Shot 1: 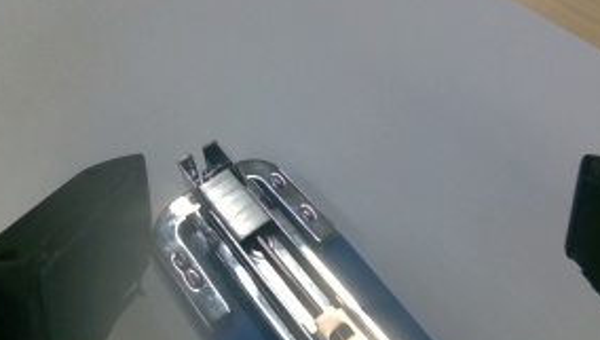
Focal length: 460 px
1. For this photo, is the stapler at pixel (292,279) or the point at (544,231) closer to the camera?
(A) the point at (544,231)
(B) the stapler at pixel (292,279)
B
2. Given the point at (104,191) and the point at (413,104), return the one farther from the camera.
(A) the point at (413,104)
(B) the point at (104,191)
A
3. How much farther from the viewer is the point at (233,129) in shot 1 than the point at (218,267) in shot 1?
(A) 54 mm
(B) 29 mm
A
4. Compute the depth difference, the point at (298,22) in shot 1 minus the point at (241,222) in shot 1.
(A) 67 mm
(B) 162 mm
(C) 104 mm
C
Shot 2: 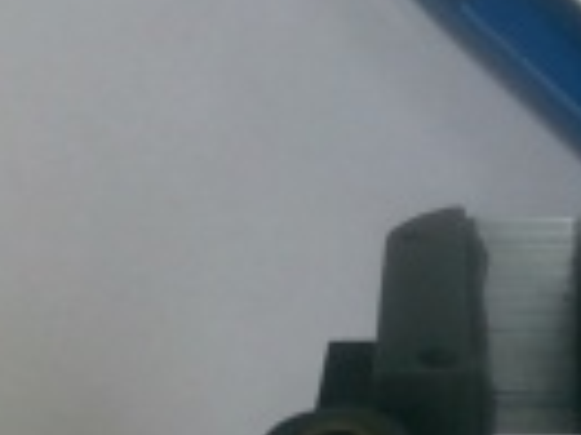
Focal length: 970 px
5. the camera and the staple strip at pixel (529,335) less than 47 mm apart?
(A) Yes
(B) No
B
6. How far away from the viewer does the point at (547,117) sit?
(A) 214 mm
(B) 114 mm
A
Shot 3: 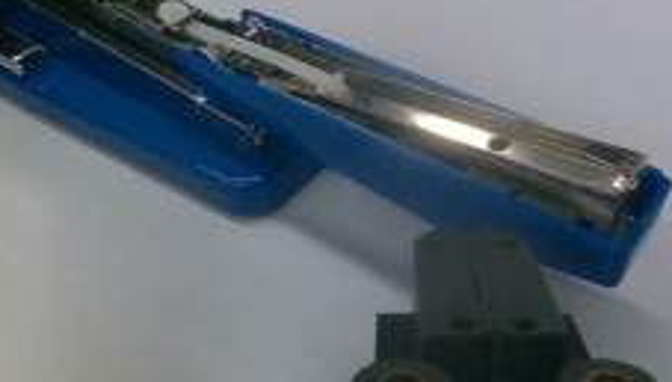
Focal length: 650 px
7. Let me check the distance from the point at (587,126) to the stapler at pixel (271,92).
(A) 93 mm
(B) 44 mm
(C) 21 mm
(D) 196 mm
A
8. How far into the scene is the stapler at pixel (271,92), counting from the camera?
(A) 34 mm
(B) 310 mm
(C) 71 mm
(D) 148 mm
D
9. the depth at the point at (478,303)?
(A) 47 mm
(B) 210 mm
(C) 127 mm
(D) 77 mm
D
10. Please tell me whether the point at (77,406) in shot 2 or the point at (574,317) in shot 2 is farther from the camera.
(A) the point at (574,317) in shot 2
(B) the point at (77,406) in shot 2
B
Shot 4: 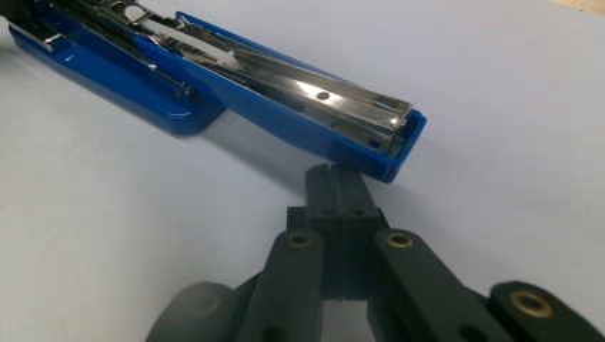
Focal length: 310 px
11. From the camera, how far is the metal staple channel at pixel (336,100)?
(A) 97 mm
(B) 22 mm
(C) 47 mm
A
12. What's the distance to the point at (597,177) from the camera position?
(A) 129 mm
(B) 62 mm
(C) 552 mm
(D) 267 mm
A
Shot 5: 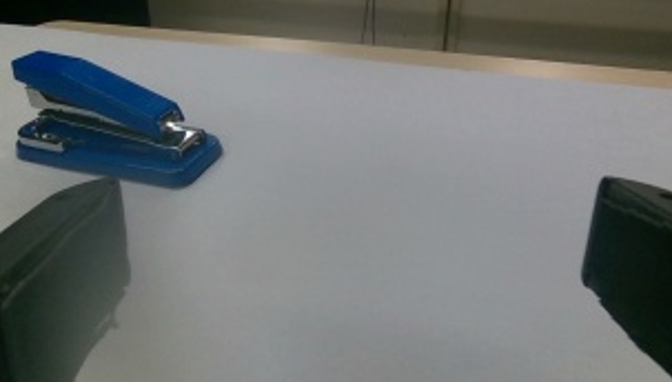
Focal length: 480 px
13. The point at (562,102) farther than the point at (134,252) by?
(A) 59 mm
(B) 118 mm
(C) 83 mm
B
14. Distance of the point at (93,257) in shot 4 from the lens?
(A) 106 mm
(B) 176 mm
A
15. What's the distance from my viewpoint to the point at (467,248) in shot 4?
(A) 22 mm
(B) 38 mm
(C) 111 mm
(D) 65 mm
C
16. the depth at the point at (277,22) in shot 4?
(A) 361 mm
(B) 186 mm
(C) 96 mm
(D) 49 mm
B
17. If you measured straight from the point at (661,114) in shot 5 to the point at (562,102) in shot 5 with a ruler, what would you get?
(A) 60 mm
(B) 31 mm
A
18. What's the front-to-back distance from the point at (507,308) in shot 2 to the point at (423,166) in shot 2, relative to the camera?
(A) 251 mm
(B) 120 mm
B
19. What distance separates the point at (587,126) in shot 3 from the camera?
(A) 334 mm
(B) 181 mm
B
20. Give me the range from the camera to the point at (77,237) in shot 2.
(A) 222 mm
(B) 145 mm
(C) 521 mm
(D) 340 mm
A
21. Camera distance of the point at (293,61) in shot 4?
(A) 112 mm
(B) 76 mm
A
